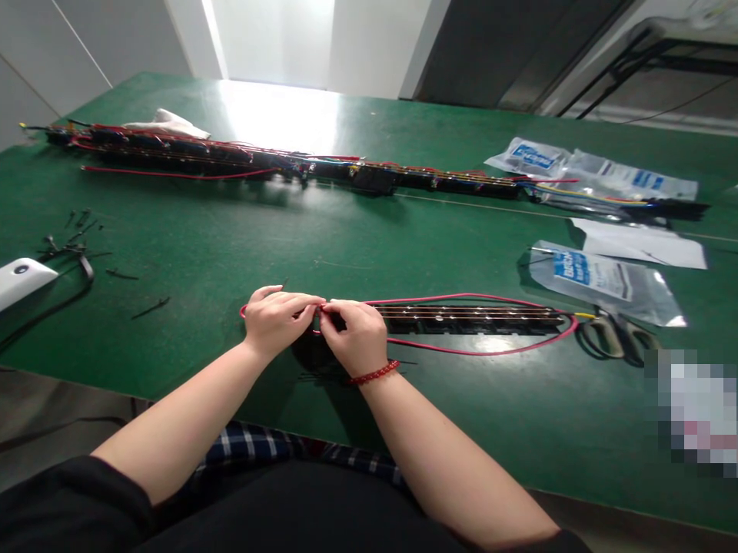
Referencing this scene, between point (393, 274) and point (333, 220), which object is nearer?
point (393, 274)

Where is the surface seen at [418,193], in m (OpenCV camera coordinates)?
(0.107, -0.256, 0.613)

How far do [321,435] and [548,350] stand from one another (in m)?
0.366

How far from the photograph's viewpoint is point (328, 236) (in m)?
0.487

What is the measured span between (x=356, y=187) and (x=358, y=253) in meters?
0.249

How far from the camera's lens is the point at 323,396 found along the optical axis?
0.322 metres

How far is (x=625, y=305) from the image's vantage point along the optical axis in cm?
51.2

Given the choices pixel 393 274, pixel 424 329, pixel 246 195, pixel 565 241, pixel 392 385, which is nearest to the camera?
pixel 392 385

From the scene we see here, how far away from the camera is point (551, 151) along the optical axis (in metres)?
0.762

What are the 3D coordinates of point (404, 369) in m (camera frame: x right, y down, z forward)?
(0.046, 0.175, 0.369)

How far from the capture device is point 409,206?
587 millimetres

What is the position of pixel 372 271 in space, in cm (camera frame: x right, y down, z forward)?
(0.3, -1.2, 45.5)

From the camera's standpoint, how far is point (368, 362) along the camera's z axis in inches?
12.00

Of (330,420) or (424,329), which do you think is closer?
(330,420)

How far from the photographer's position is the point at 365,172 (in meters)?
0.556

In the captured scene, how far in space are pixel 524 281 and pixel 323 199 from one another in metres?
0.446

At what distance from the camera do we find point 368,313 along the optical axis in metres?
0.329

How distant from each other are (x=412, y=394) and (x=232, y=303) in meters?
0.299

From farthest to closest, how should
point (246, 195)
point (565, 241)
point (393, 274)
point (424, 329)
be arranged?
point (565, 241) > point (246, 195) > point (393, 274) > point (424, 329)

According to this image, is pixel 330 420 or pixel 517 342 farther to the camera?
pixel 517 342

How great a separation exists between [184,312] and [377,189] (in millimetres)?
512

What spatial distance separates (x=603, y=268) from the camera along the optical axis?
0.533 m

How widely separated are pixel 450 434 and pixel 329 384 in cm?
14.6
